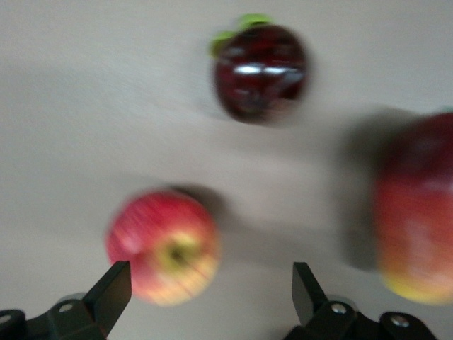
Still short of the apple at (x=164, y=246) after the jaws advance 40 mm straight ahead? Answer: No
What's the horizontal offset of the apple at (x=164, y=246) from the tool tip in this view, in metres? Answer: Left 0.031 m
